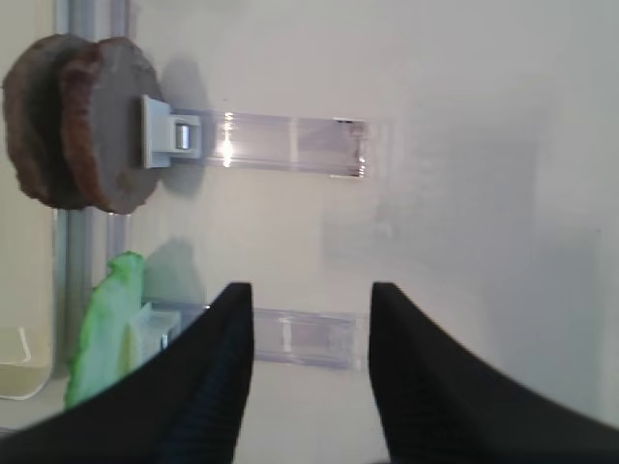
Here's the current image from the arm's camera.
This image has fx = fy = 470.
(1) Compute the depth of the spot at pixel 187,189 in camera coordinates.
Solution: The camera sees the spot at pixel 187,189 at a depth of 30.3 centimetres.
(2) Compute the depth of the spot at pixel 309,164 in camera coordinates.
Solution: The camera sees the spot at pixel 309,164 at a depth of 29.7 centimetres.
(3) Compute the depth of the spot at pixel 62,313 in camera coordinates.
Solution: The camera sees the spot at pixel 62,313 at a depth of 31.4 centimetres.
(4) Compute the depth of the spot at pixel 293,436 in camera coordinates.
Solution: The camera sees the spot at pixel 293,436 at a depth of 31.7 centimetres.
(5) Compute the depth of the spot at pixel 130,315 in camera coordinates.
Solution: The camera sees the spot at pixel 130,315 at a depth of 26.8 centimetres.
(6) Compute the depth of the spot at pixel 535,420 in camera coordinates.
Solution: The camera sees the spot at pixel 535,420 at a depth of 6.1 centimetres.
